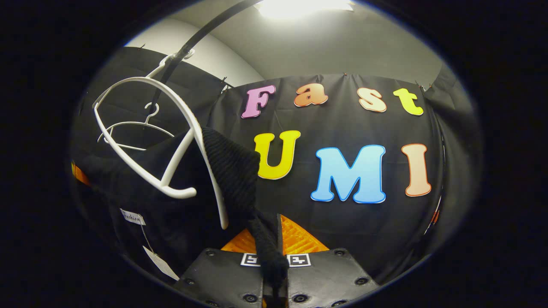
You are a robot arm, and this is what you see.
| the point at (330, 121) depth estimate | 68.5 centimeters. |
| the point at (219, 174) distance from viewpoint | 9.6 centimeters. |
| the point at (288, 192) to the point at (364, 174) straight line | 36.9 centimeters. |
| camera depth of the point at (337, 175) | 57.0 centimeters. |
